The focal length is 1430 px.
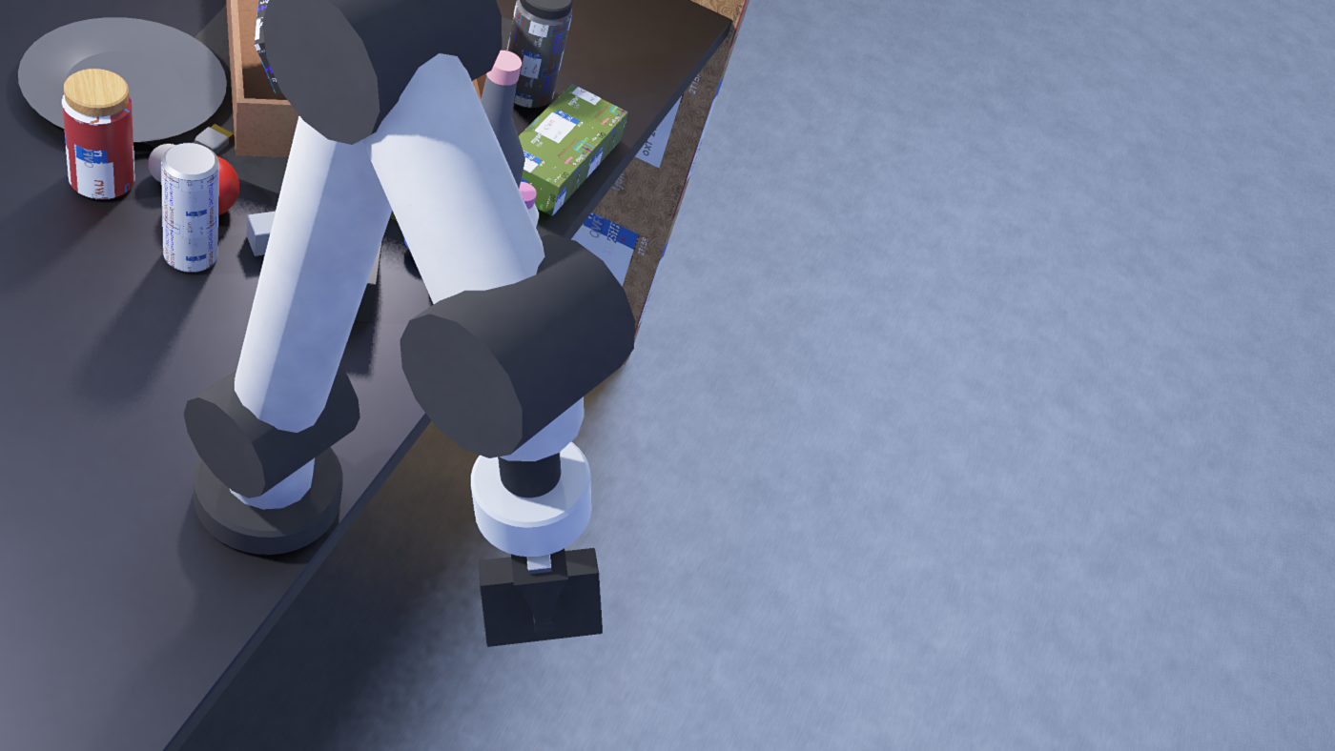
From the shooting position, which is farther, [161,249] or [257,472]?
[161,249]

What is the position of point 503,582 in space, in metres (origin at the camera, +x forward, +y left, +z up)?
(1.079, 0.124, -0.156)

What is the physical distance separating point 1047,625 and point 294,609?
1.217 meters

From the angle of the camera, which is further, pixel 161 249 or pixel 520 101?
pixel 520 101

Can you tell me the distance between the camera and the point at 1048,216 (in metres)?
3.134

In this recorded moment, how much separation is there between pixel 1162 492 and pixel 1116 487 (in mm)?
96

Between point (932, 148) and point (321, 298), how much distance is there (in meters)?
2.360

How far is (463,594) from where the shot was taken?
2157 millimetres

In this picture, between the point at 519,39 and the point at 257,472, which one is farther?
the point at 519,39

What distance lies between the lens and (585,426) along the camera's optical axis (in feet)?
7.965

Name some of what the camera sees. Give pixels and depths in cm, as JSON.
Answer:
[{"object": "jar", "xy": [98, 133], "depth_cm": 143.2}, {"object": "can", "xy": [190, 207], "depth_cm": 139.6}]

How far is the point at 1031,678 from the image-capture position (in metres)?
2.310

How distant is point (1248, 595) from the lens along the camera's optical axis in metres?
2.543

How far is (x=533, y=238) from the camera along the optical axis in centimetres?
86.9

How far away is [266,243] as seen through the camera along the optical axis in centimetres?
149.5

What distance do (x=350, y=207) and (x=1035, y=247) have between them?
232.3cm

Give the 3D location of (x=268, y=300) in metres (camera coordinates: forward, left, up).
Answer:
(1.059, 0.295, 0.055)

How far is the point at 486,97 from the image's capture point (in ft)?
4.425
